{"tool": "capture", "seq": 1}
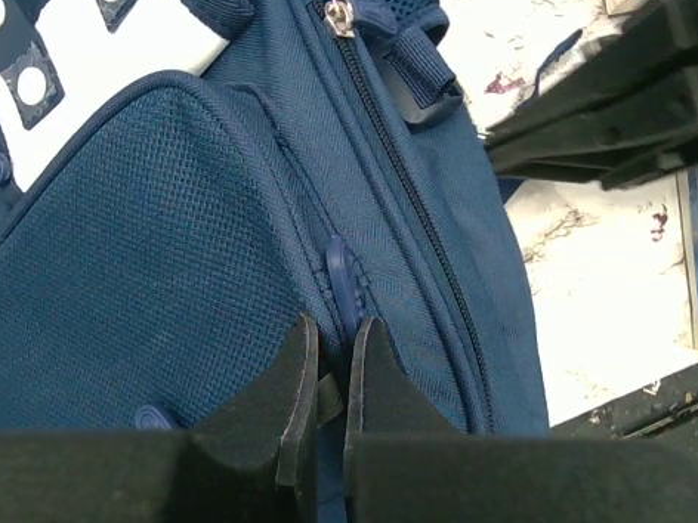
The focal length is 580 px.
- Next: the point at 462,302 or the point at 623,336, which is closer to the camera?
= point at 462,302
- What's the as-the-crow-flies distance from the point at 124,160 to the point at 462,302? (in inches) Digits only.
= 4.2
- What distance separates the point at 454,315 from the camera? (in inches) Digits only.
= 6.6
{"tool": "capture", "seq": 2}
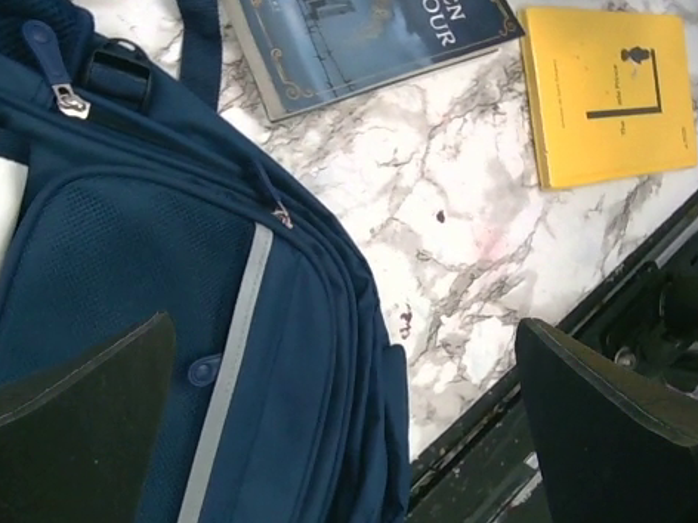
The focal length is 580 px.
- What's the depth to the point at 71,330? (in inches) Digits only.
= 10.0
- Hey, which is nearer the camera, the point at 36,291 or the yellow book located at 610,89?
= point at 36,291
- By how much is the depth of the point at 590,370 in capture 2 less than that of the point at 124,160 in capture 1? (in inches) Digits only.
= 2.6
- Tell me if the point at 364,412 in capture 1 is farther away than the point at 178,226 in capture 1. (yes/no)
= No.
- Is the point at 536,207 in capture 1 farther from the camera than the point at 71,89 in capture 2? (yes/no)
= Yes.
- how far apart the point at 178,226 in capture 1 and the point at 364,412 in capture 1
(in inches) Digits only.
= 4.0
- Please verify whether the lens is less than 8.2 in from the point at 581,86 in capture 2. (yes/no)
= No.
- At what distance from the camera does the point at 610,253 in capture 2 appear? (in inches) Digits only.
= 20.6
